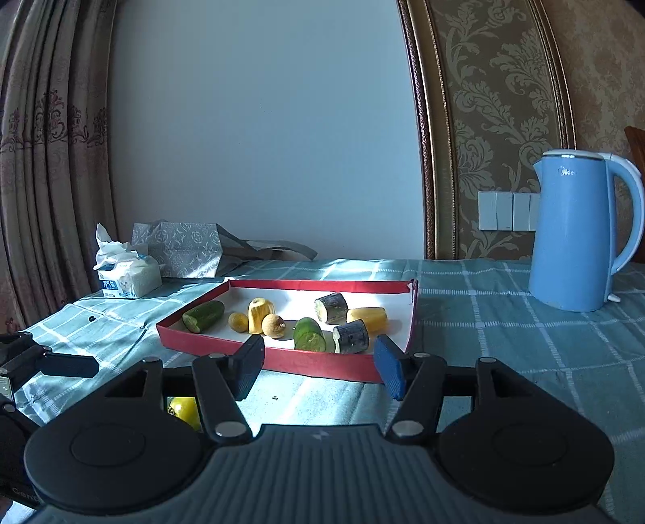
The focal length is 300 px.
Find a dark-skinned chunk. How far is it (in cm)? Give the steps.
Location: (331, 307)
Edges: (317, 315), (347, 305)
Size in the image = sqrt((347 - 317)^2 + (315 - 305)^2) = 32 px
Physical size: about 4.2 cm
Depth = focal length * physical size / size in the image = 300 * 4.2 / 32 = 39.4 cm
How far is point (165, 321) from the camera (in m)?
0.369
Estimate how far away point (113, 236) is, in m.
1.130
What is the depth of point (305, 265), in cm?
67.0
